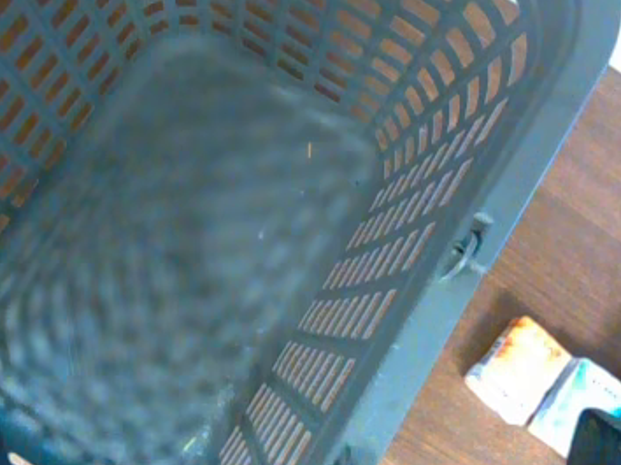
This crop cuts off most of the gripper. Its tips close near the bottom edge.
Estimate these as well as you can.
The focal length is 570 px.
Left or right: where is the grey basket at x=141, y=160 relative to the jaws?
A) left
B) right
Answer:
A
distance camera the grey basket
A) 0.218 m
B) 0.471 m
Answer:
B
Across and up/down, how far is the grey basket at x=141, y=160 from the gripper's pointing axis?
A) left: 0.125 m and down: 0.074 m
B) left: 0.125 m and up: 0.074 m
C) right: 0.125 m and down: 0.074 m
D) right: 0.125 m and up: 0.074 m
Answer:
A
